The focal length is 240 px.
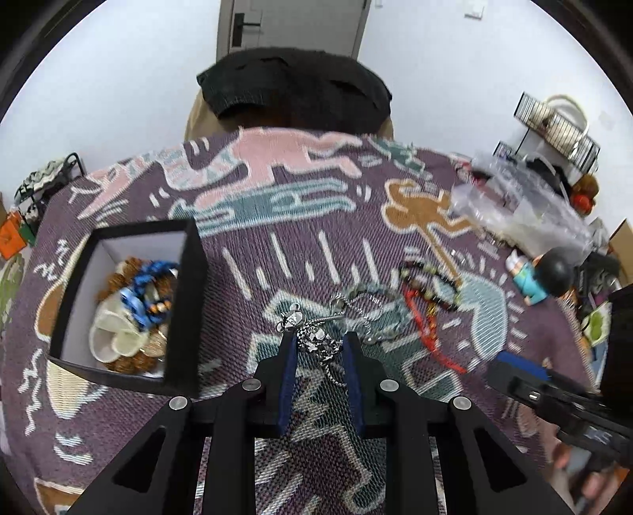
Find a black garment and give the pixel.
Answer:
(292, 83)

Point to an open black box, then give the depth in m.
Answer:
(189, 300), 0.143 m

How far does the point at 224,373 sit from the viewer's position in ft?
0.502

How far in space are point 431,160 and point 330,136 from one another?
0.686 feet

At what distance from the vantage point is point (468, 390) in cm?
16.7

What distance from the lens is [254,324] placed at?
179mm

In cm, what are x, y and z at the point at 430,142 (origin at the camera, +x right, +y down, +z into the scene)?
(51.1, -60.9, 90.6)

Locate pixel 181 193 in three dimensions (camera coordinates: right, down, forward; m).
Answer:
(-0.168, -0.100, 0.254)

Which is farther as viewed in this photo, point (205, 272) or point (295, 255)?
point (295, 255)

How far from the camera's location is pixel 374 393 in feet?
0.245

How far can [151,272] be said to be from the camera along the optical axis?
0.507 feet

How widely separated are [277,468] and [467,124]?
110.4 centimetres

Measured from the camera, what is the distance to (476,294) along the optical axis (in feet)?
0.760

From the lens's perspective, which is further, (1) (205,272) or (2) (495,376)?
(1) (205,272)

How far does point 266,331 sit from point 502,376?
16.9 cm

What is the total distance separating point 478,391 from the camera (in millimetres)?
166

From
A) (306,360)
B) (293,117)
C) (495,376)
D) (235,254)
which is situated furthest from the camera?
(293,117)

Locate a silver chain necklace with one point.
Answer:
(316,337)

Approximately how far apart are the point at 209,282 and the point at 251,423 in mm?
153

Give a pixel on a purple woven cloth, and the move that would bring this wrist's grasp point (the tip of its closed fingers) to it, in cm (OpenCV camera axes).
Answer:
[277, 237], offset (-4.0, -7.1, 10.2)

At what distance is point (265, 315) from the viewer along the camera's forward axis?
185 millimetres

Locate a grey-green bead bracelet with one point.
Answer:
(380, 305)
